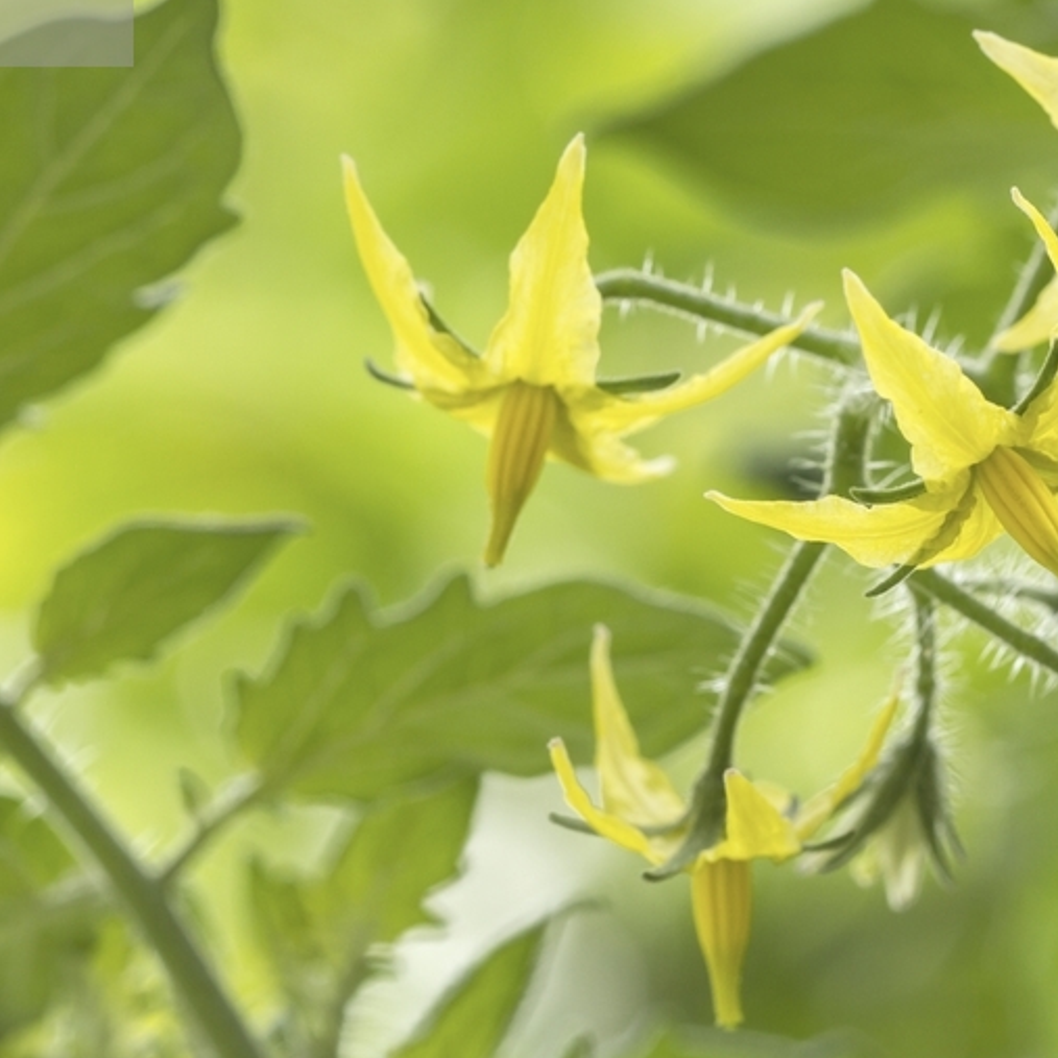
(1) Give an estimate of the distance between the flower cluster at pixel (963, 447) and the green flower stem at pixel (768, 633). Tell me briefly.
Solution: Approximately 15 millimetres.
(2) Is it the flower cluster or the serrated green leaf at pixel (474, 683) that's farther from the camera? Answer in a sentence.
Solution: The serrated green leaf sits farther back.
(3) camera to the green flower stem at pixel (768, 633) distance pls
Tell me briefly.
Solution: Close to 123 millimetres.
